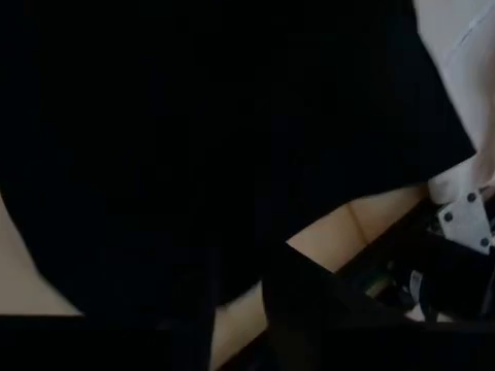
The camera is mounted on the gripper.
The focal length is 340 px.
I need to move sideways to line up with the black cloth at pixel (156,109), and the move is 4cm to the left.
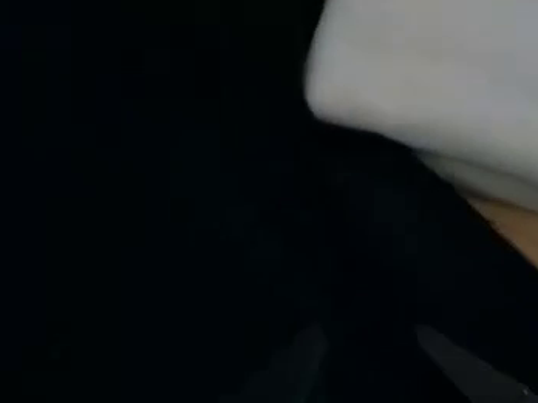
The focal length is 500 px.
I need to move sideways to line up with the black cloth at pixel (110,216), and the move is 9cm to the left.
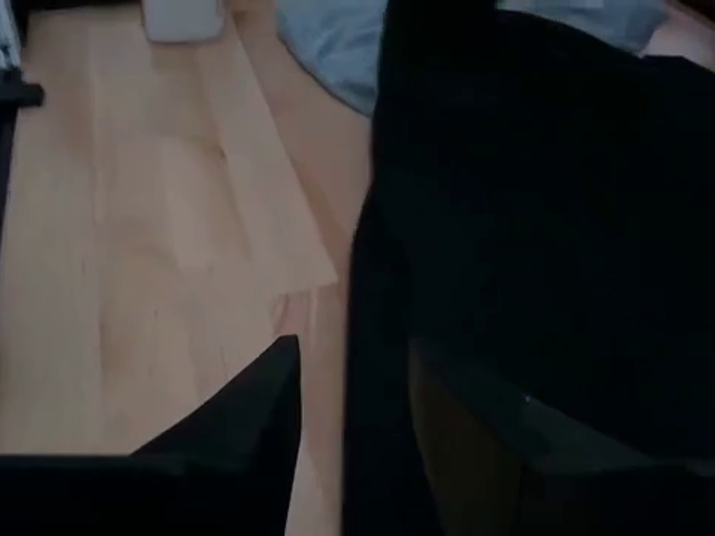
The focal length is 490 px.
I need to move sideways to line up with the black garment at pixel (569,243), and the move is 15cm to the right.
